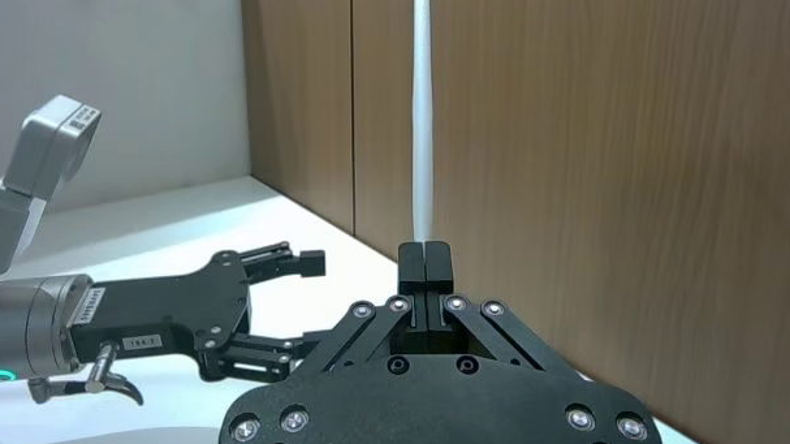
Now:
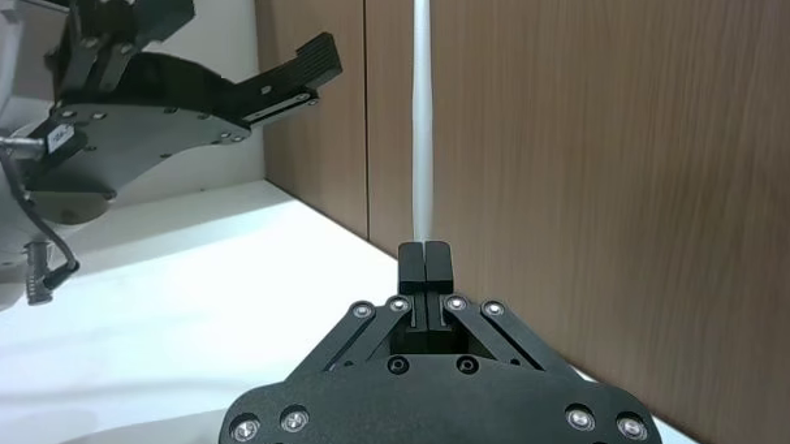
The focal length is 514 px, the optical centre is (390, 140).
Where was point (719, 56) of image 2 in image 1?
[696, 54]
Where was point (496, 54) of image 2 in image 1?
[482, 51]
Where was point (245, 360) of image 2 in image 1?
hidden
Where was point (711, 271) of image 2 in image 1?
[688, 261]
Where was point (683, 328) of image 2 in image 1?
[662, 317]
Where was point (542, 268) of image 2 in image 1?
[526, 261]
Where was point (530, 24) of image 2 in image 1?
[516, 22]
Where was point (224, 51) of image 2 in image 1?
[209, 47]
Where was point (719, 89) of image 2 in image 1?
[696, 86]
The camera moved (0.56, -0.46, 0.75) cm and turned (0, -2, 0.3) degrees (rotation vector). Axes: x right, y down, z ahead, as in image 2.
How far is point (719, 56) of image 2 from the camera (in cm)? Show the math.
Same point in image 1: (696, 54)
Lens distortion: small
With the camera's turn undone = (696, 54) rotated by (0, 2, -0.3) degrees = (720, 50)
Parallax in y = 50 - 56 = -6 px, too small to triangulate
Estimated depth ≈ 33.1 cm
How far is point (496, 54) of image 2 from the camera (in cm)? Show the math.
Same point in image 1: (482, 51)
Lens distortion: small
With the camera's turn undone = (482, 51) rotated by (0, 2, -0.3) degrees = (500, 50)
Parallax in x = 500 - 496 = 4 px, too small to triangulate
Estimated depth ≈ 48.4 cm
